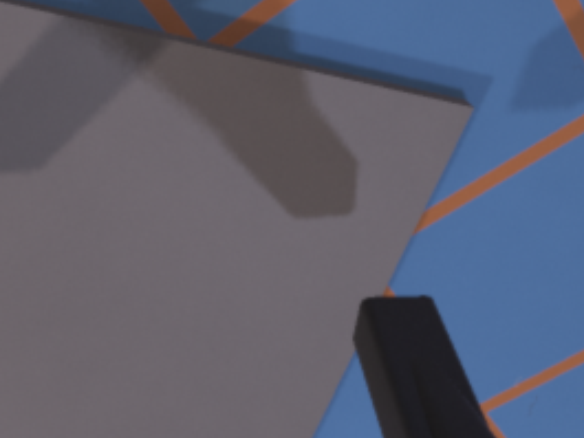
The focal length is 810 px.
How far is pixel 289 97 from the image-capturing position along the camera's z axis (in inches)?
4.78

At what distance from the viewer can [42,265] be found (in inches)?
5.03

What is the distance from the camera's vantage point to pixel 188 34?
116 mm

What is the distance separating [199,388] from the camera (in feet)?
0.488

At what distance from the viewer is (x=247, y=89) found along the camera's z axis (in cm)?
11.9

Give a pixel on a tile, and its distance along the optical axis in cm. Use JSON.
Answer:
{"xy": [89, 238], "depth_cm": 12.7}
